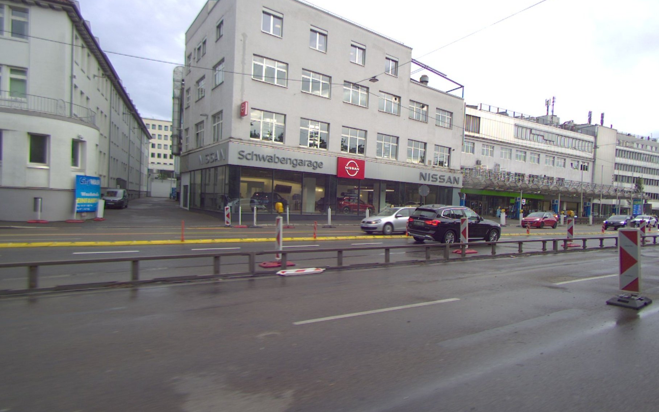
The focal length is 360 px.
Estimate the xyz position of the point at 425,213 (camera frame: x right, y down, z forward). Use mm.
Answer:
(3872, 286, 14290)

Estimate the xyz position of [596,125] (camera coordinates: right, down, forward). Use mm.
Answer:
(56191, -16212, 74631)

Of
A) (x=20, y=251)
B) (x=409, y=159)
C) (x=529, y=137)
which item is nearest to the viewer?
(x=20, y=251)

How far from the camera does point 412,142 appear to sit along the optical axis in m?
41.3

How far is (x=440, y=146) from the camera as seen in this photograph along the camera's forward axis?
4312 cm

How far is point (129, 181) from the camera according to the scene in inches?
2181

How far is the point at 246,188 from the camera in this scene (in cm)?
3385

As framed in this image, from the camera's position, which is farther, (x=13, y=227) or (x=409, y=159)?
(x=409, y=159)

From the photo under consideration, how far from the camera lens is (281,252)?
26.6 ft

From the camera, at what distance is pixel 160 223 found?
22451 mm

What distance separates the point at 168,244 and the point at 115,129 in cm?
3973

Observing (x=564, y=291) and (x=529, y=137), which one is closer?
(x=564, y=291)

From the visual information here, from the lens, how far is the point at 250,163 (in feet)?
86.9

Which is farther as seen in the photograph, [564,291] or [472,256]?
[472,256]

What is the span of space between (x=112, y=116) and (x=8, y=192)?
25.0 meters

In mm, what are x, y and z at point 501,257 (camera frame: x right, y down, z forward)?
(5609, 1600, 11547)

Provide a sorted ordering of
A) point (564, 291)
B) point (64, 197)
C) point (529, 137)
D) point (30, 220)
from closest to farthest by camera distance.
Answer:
point (564, 291) < point (30, 220) < point (64, 197) < point (529, 137)

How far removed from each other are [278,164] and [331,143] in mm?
5520

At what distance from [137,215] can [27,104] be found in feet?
31.4

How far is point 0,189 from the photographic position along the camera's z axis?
19.2m

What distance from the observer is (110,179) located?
41.4 metres

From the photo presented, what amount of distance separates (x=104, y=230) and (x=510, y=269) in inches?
685

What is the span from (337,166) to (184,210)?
1563 centimetres
